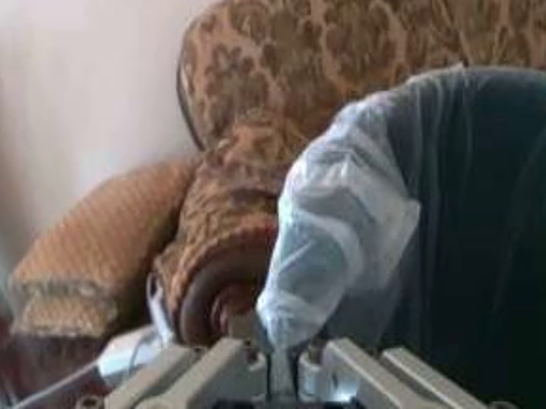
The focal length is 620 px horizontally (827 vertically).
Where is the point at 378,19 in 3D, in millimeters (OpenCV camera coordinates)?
(294, -390, 1708)

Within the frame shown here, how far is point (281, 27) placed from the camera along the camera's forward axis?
5.585 ft

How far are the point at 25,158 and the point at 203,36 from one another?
72.1 cm

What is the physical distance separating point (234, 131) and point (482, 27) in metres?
0.799

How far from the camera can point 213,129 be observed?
1716mm

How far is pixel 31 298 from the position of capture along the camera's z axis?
171.5 centimetres

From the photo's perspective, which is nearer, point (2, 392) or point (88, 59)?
point (2, 392)

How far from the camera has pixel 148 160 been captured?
202.0cm

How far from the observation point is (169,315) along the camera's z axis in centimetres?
123.8

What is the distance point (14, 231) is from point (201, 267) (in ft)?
3.605

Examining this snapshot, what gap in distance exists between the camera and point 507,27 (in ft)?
5.640

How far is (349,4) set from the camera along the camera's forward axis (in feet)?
5.591

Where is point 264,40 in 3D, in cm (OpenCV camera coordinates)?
(-2.4, -34.7, 170.2)

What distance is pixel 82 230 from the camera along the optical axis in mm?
1627

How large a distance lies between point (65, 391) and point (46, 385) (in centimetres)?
10.8

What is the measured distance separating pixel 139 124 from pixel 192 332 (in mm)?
927

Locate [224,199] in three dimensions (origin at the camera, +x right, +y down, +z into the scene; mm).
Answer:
(-107, -11, 1357)

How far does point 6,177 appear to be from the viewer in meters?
1.992

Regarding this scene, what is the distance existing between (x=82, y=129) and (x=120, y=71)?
19.3cm

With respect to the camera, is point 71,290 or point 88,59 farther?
point 88,59
